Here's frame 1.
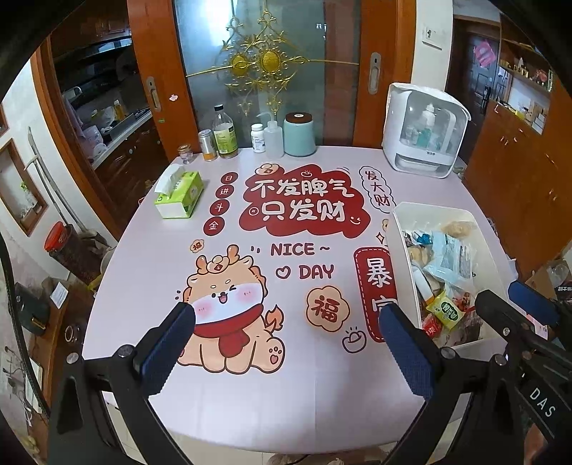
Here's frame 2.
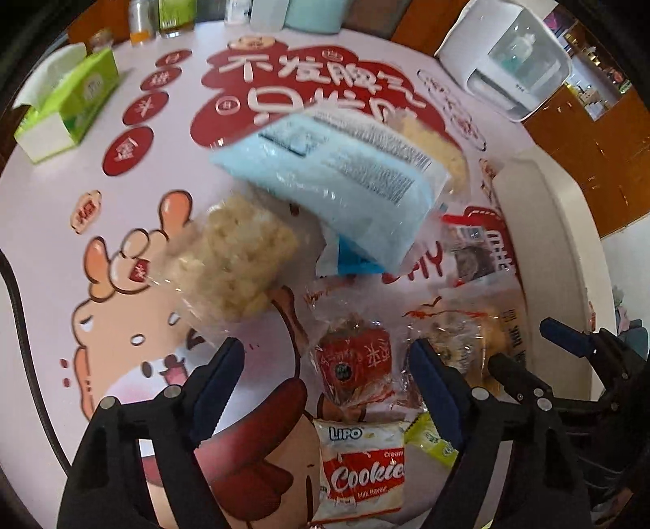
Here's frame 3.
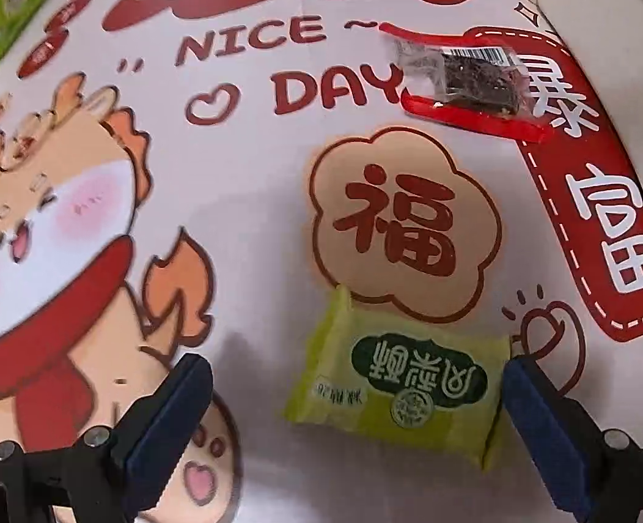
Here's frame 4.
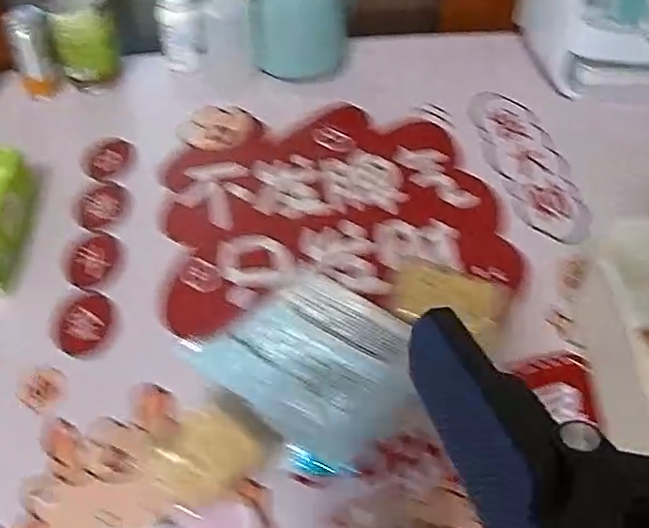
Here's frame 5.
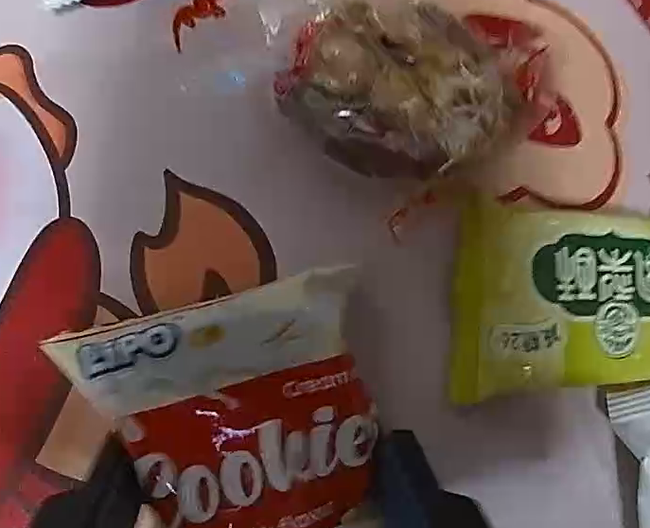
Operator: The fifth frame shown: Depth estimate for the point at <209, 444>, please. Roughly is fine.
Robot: 10 cm
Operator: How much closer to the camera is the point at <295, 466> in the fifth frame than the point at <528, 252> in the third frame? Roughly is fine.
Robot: 3 cm
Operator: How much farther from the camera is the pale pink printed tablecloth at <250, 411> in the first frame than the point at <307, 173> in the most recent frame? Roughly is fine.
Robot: 13 cm
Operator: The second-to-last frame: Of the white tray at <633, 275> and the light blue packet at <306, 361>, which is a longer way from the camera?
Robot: the white tray
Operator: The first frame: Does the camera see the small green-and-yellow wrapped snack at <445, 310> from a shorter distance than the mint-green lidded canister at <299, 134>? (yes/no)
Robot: yes
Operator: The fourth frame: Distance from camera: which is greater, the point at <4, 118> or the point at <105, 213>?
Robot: the point at <4, 118>
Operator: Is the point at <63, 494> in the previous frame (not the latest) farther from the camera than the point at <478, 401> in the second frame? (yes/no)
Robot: yes
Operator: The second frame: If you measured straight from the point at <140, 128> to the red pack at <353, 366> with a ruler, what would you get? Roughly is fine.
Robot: 27 cm
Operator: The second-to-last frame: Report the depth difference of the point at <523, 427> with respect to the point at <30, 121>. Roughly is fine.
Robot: -51 cm
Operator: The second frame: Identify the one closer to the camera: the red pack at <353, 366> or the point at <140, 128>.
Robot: the red pack at <353, 366>
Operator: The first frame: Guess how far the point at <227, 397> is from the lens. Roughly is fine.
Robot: 29 cm
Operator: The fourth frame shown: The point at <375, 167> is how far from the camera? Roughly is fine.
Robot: 58 cm
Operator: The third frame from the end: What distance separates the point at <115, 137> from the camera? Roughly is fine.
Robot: 17 cm
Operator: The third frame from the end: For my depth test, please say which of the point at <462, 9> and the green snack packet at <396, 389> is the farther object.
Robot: the point at <462, 9>
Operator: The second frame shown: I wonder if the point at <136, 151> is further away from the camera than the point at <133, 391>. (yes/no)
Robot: yes
